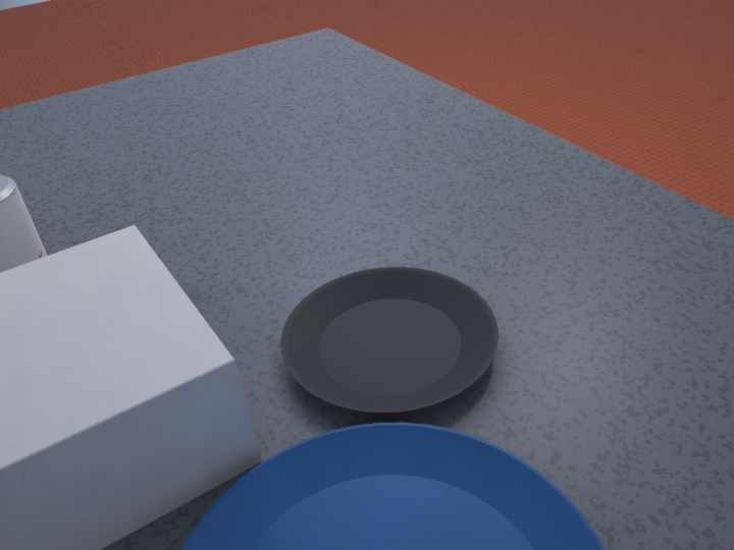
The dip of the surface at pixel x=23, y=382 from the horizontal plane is 0 degrees.
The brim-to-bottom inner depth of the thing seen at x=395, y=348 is 1.4 cm.
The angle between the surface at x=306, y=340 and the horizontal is 27 degrees.
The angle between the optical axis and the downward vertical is 54 degrees.
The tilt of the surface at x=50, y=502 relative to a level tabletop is 90 degrees.
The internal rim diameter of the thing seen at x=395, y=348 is 16.8 cm.
